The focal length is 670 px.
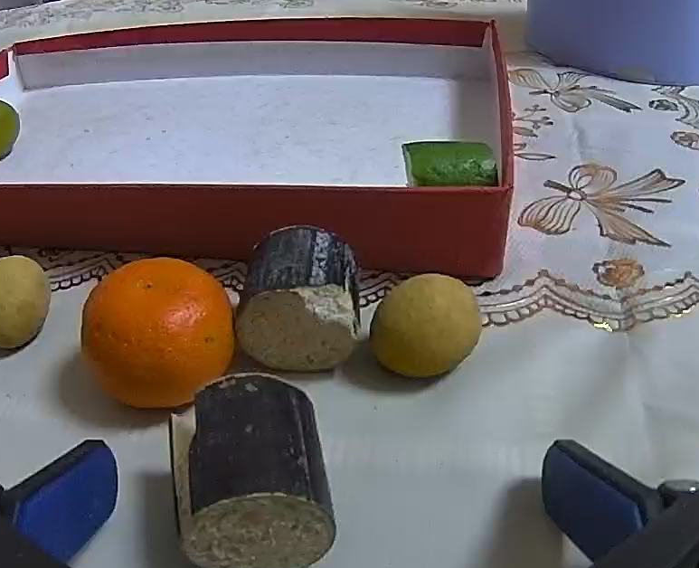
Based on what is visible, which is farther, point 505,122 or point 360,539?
point 505,122

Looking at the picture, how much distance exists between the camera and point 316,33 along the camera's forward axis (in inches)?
14.48

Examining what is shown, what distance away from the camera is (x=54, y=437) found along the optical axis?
0.569 feet

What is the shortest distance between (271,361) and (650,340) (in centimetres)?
11.4

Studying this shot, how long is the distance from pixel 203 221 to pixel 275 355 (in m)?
0.06

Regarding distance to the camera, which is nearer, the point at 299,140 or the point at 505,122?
the point at 505,122

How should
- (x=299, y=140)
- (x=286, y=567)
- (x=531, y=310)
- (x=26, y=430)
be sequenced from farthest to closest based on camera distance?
(x=299, y=140) > (x=531, y=310) > (x=26, y=430) > (x=286, y=567)

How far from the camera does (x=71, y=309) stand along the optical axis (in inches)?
8.70

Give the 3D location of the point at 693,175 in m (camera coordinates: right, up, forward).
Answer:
(0.154, 0.048, 0.271)

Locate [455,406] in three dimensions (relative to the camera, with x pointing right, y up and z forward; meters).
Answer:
(0.028, -0.033, 0.178)

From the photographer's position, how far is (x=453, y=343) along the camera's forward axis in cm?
17.8

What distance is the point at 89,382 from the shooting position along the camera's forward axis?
19.2cm

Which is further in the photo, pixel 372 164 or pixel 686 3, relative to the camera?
pixel 686 3

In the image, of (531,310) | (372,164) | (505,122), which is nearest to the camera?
(531,310)

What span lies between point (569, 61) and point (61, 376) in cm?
34.9

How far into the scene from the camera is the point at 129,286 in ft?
0.57

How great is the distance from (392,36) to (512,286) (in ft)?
0.66

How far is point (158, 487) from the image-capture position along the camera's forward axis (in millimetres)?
160

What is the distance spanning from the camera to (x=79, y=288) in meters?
0.23

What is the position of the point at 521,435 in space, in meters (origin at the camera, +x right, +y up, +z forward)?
(0.044, -0.039, 0.168)

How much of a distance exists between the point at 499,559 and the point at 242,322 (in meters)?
0.09

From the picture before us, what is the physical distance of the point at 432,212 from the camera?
0.683 feet

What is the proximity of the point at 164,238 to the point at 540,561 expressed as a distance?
0.17 meters
